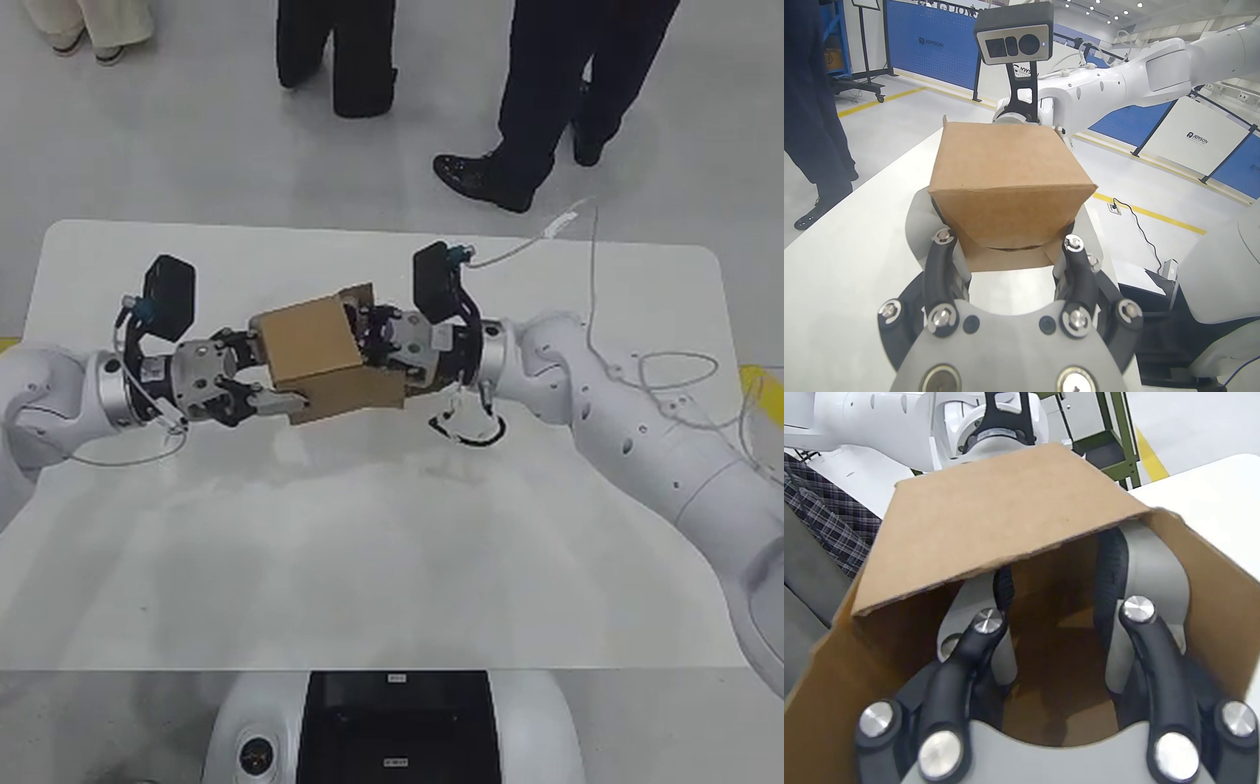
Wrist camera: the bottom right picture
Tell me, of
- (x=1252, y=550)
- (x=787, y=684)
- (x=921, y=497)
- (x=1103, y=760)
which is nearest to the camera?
(x=1103, y=760)

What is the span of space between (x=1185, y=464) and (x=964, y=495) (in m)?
1.62

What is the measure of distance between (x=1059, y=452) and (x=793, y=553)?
27.06 inches

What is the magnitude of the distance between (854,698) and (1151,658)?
74 mm

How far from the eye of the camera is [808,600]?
705mm

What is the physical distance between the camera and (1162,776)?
0.180 feet

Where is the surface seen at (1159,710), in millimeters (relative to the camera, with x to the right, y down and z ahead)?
(28, 25, 64)

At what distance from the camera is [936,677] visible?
0.259ft

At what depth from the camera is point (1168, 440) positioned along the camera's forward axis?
1.59 m

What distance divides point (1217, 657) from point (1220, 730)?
2.5 centimetres

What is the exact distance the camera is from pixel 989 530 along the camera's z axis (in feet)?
0.32

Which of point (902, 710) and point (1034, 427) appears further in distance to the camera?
point (1034, 427)

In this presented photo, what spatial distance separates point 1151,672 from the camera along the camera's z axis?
2.78 inches

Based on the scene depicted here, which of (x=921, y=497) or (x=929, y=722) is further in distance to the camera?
(x=921, y=497)

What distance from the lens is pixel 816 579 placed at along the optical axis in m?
0.69

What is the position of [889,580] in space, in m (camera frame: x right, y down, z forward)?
(-0.035, -0.003, 0.090)

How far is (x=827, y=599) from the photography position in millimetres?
726

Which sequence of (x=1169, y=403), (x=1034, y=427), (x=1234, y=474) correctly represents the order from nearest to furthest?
(x=1034, y=427) < (x=1234, y=474) < (x=1169, y=403)

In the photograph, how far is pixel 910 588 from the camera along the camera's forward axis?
0.282 feet

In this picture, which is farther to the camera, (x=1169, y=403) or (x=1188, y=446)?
(x=1169, y=403)

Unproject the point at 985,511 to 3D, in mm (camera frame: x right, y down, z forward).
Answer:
(-12, -26, 105)

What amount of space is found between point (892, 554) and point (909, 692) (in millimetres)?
40

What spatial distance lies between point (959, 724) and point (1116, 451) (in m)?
1.11
